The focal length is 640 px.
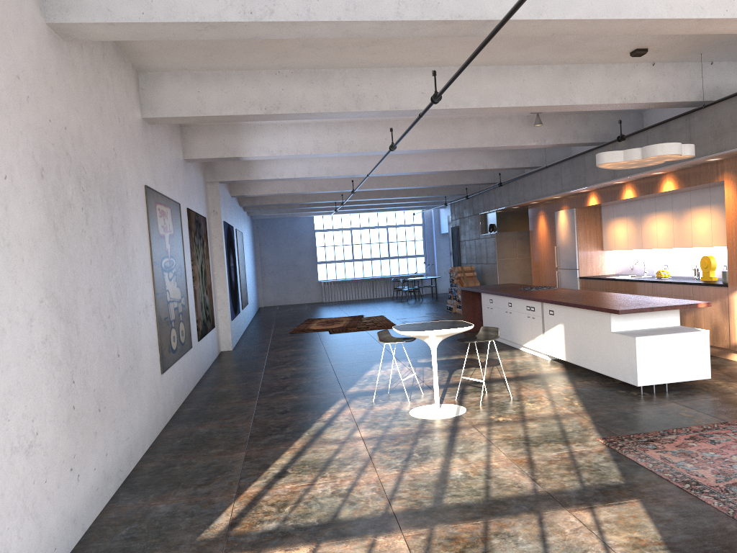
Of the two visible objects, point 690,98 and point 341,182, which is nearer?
point 690,98

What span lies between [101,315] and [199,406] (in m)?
3.23

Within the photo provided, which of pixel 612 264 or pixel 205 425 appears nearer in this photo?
pixel 205 425

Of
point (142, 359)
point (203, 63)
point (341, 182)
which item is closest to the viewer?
point (142, 359)

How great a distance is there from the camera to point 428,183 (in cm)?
1658

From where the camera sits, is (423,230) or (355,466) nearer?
(355,466)

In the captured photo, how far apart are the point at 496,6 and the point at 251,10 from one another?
1820 millimetres

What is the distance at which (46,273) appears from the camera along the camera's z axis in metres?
4.00

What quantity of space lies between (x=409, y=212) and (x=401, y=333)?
2072 cm

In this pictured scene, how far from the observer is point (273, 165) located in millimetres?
13080

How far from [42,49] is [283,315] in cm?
1692

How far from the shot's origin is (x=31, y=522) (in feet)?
11.5

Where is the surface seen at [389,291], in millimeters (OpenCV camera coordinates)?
(-277, 64, 26639)

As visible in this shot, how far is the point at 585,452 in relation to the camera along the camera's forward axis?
5292 mm

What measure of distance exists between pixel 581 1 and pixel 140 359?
5084mm

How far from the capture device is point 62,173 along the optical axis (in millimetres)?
4425

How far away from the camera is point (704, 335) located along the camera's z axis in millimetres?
7168

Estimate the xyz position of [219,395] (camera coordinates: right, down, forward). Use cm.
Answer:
(-239, 143, 865)

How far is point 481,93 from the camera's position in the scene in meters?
7.80

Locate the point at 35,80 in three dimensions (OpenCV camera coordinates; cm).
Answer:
(-230, -134, 406)

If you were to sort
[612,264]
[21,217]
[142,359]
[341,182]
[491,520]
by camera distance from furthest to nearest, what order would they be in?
[341,182] > [612,264] > [142,359] > [491,520] > [21,217]

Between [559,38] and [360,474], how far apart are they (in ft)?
16.5

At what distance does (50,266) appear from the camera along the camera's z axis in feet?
13.3
